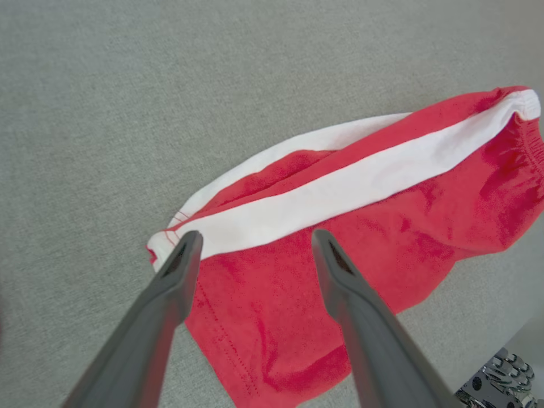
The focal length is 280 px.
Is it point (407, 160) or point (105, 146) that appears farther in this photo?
point (407, 160)

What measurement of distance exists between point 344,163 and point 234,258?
10.1 cm

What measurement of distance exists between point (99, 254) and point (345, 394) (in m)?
0.20

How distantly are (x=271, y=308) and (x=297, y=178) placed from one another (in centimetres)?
8.9

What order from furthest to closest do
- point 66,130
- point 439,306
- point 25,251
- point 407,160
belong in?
point 439,306 > point 407,160 > point 66,130 > point 25,251

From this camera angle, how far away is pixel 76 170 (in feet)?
0.56

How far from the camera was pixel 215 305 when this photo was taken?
6.64 inches

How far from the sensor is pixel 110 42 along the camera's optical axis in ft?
0.67

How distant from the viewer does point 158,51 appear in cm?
21.3

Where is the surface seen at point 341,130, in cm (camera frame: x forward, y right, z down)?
(22.6, 5.5, -5.8)

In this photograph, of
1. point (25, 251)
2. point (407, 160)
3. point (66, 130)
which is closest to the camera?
point (25, 251)

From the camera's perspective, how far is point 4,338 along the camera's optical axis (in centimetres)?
14.0

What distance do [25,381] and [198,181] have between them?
0.518ft

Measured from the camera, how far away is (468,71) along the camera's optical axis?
322mm

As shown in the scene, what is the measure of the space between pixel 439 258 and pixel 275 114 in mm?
170

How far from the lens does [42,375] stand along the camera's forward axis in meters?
0.14

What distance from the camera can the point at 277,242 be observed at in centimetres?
19.0

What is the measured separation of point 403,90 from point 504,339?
254 millimetres

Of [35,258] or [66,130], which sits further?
[66,130]

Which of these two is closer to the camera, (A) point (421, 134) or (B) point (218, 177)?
(B) point (218, 177)

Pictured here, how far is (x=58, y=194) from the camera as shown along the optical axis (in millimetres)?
165

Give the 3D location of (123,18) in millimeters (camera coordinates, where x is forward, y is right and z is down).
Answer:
(215, -118, -149)

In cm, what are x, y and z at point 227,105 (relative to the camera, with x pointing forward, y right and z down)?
(21.5, -3.4, -7.6)
